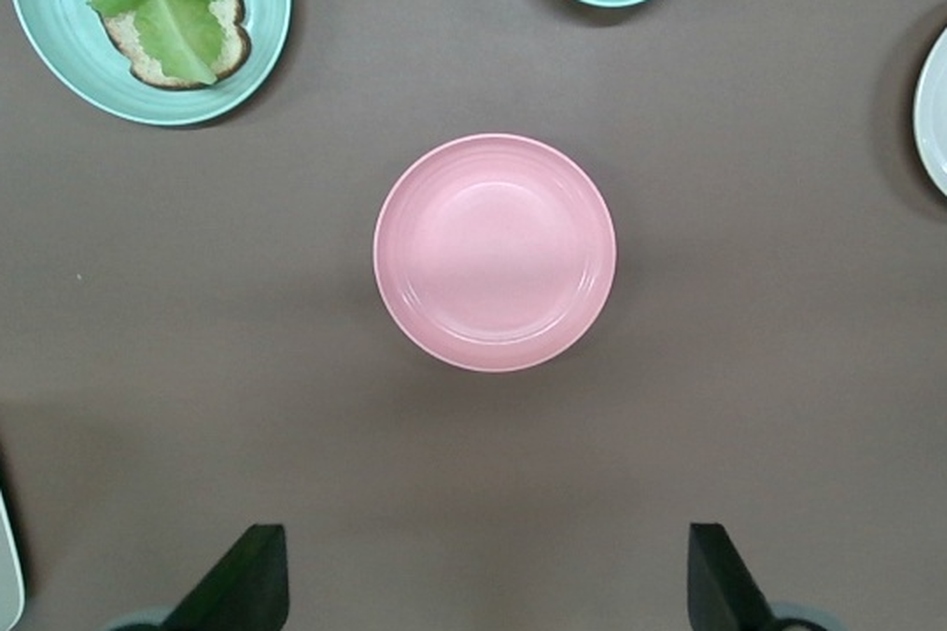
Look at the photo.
Can you confirm the jaws are lined up with the pink plate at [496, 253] to within 3 cm? Return a boolean.
Answer:
false
Where along the depth axis is the pink plate, counting from the camera?
Answer:
57.9 cm
